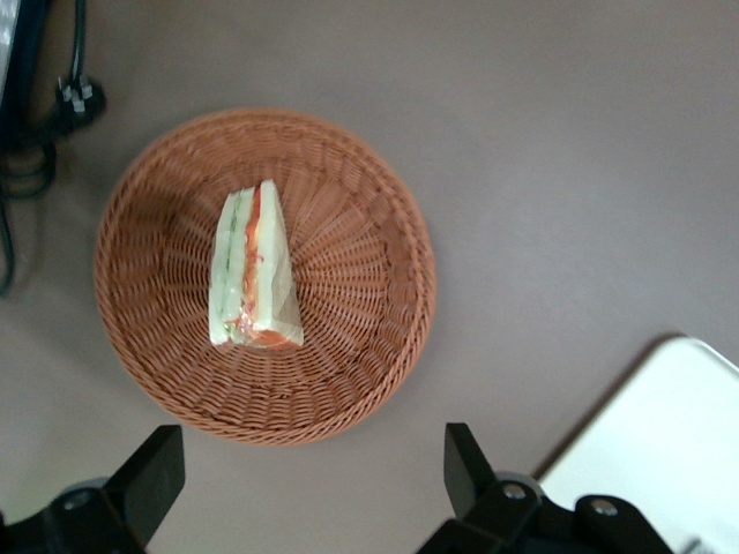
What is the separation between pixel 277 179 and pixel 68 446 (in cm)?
36.2

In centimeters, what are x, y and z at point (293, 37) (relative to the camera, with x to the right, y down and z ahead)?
(-7.1, -22.1, 40.0)

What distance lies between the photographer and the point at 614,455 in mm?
457

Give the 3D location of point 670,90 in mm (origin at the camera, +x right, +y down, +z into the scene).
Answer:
(267, -173, 399)

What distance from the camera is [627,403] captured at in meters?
0.447

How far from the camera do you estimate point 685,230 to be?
419 millimetres

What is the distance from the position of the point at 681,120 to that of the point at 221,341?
0.440m

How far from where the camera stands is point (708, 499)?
46.2 cm

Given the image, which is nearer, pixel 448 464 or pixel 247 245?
pixel 448 464

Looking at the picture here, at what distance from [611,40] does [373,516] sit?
0.518m

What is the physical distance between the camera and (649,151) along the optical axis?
408mm

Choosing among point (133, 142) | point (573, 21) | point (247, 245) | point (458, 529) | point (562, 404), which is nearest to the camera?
point (458, 529)

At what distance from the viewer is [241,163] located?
0.405m

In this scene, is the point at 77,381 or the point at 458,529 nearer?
the point at 458,529

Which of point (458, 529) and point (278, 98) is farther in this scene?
point (278, 98)

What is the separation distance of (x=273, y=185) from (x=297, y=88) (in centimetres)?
9.6

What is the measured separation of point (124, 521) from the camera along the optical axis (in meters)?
0.093

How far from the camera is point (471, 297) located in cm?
43.6

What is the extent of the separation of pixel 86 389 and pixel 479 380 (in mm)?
405

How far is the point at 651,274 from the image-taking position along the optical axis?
427 mm

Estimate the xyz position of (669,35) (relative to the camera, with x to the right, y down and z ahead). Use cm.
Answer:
(26.1, -21.8, 39.2)

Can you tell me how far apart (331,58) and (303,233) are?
0.160 m

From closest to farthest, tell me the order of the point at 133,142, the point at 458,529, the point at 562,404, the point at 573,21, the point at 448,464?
the point at 458,529 < the point at 448,464 < the point at 573,21 < the point at 133,142 < the point at 562,404
